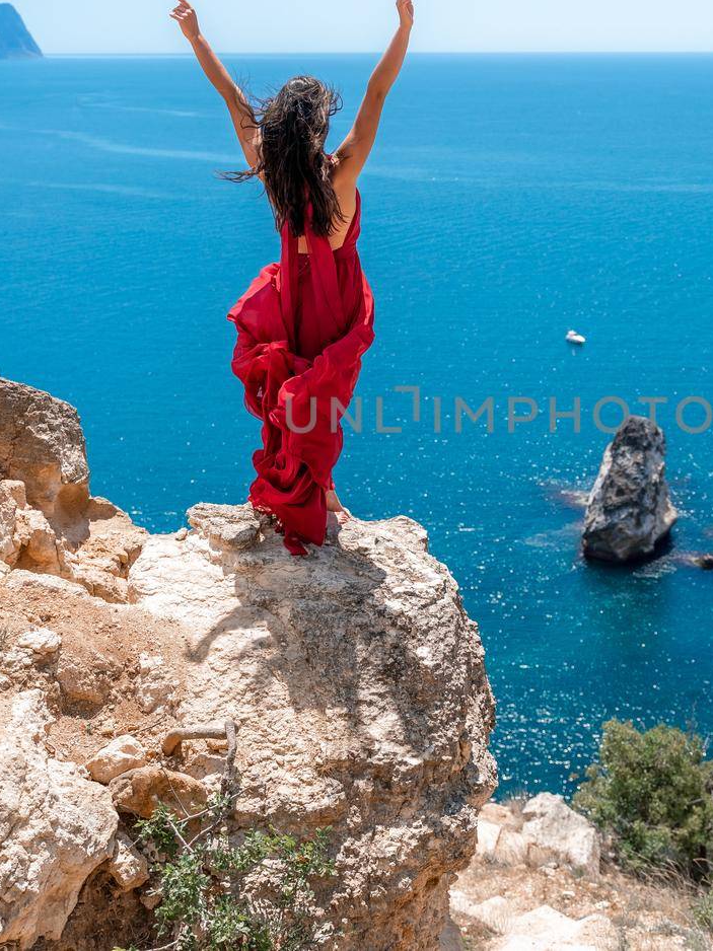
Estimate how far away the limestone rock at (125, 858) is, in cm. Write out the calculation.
Opposite edges: (116, 833), (149, 877)
True size ≈ 29.0 cm
Size in the image = √((149 − 116)² + (877 − 833)²) = 55 px
Focal length ≈ 1120 px
Distance = focal length × true size / size in the image = 1120 × 29.0 / 55 = 590.5 cm
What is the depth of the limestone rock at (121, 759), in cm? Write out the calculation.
Opposite edges: (90, 776), (145, 748)
True size ≈ 34.5 cm
Size in the image = √((145 − 90)² + (776 − 748)²) = 62 px
Distance = focal length × true size / size in the image = 1120 × 34.5 / 62 = 623.2 cm
